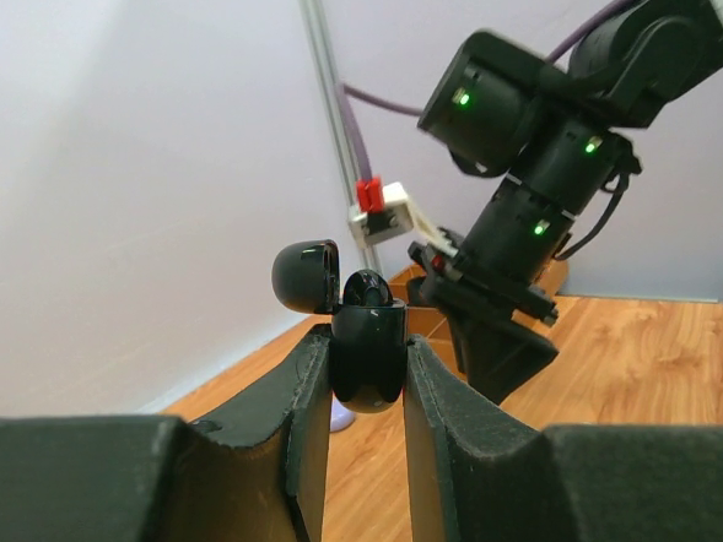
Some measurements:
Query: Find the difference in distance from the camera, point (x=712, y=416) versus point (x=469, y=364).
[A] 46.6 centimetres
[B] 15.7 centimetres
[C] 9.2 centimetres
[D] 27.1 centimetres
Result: C
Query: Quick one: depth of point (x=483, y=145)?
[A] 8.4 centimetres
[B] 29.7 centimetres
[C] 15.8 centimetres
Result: B
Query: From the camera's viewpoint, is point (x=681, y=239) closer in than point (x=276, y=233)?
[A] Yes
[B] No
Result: A
